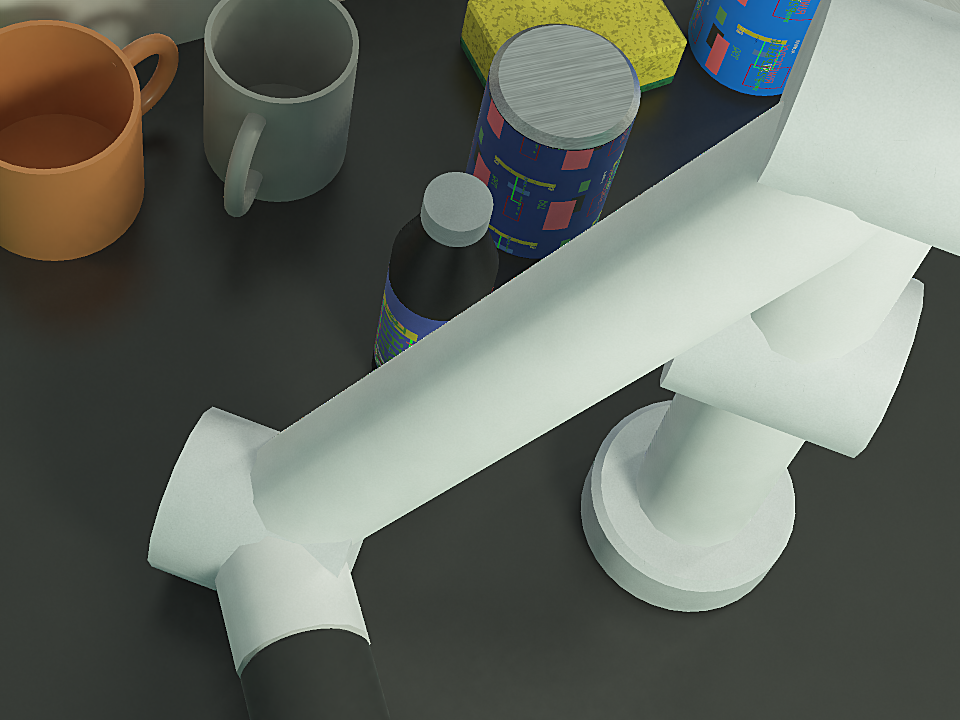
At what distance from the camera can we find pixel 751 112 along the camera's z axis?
1032 mm

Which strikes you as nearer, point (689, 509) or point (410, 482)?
point (410, 482)

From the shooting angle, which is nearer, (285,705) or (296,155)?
(285,705)

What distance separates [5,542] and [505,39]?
0.37 m

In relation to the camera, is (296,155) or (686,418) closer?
(686,418)

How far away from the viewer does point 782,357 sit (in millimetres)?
707

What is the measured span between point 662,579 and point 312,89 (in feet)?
1.07

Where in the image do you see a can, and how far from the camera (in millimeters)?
(552,135), 872 millimeters

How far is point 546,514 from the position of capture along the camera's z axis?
2.959 ft

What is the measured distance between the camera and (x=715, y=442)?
0.78 m

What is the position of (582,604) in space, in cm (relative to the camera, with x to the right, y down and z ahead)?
(4.9, 11.6, 88.3)

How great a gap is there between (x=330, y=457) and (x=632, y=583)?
0.19m

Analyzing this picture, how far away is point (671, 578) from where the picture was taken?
859 mm

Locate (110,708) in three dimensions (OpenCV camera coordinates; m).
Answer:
(-0.165, 0.156, 0.829)

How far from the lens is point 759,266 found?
64.1 centimetres

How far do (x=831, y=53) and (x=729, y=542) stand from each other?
335 millimetres

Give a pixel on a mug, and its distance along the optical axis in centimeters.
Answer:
(277, 67), 98.0 centimeters

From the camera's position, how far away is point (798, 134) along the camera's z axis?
0.59 meters

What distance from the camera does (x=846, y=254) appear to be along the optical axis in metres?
0.64
